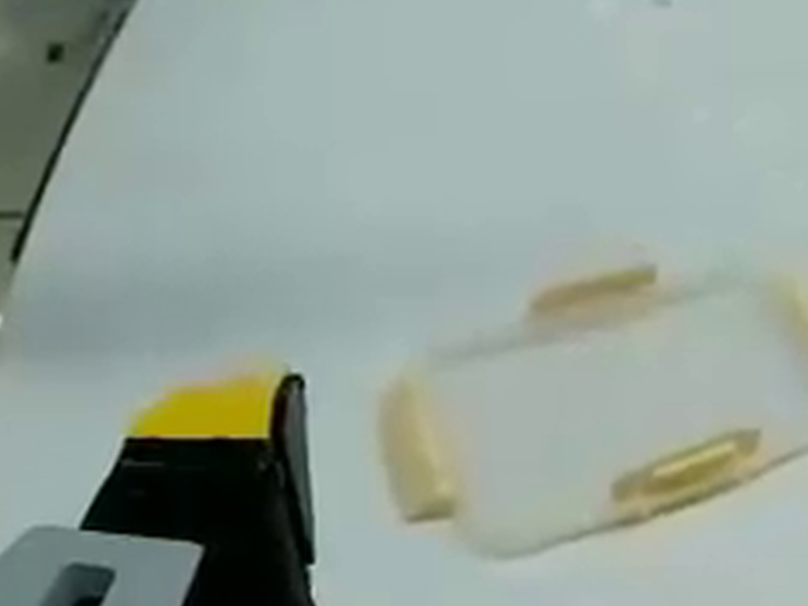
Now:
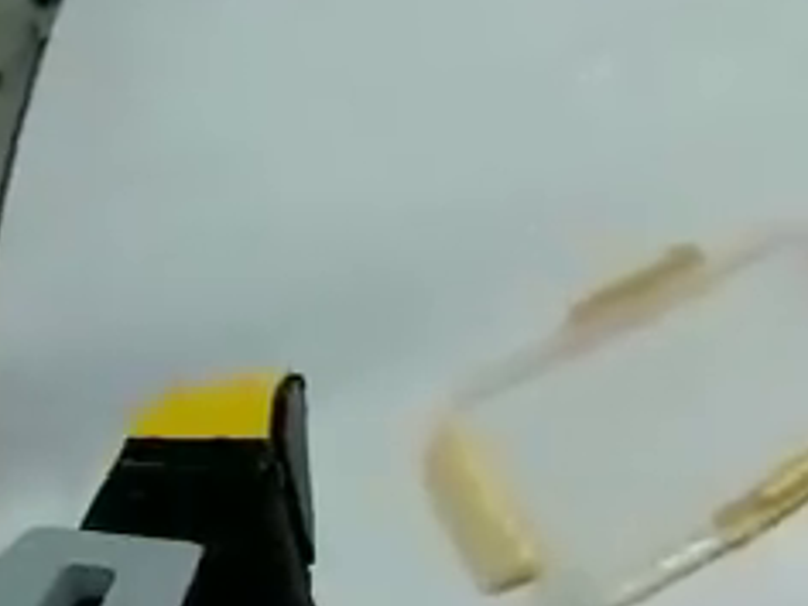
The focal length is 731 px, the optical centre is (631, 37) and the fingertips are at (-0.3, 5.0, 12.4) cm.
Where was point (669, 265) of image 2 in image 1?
[626, 279]
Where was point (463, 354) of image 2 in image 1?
[437, 329]
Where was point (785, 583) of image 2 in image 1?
[675, 561]
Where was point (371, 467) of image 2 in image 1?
[337, 405]
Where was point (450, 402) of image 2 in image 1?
[416, 364]
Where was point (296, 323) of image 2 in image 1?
[302, 288]
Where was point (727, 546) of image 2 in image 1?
[623, 520]
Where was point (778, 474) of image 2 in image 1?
[672, 459]
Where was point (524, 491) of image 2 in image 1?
[459, 444]
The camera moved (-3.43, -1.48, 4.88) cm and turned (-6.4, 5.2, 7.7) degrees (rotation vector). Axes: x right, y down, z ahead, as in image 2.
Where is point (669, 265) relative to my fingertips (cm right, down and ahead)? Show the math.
Same point in image 1: (626, 279)
Lens distortion: small
Corrected for the turn = (626, 279) rotated by (6.4, -5.2, -7.7) degrees = (587, 195)
Parallax in x = 587 - 669 = -82 px
Pixels from centre = 587 - 631 = -44 px
Depth = (focal length × move right - pixels from centre × move ahead) / parallax = (731 × (-3.43) - (-44) × 4.88) / (-82) = (-2507.33 - (-214.72)) / (-82) = -2292.61 / (-82) = 28.0 cm
Right of the camera ≈ 1.5 cm
Down from the camera ≈ 9.0 cm
Offset = (right, down, depth) - fingertips = (1.5, 9.0, 28.0) - (-0.3, 5.0, 12.4) = (1.8, 4.0, 15.6) cm
Would closing now pinch that exact spot? no
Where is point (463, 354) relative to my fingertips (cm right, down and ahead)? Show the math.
Same point in image 1: (437, 329)
Lens distortion: large, but it has little effect on this depth
Corrected for the turn = (437, 329) rotated by (6.4, -5.2, -7.7) degrees = (409, 271)
Parallax in y = 271 - 354 = -83 px
Pixels from centre = 271 - 37 = 234 px
Depth = (focal length × move down - pixels from centre × move ahead) / parallax = (731 × (-1.48) - 234 × 4.88) / (-83) = (-1081.88 - 1141.92) / (-83) = -2223.8 / (-83) = 26.8 cm
Right of the camera ≈ -6.7 cm
Down from the camera ≈ 12.6 cm
Offset = (right, down, depth) - fingertips = (-6.7, 12.6, 26.8) - (-0.3, 5.0, 12.4) = (-6.4, 7.6, 14.4) cm
Would closing now pinch that exact spot? no
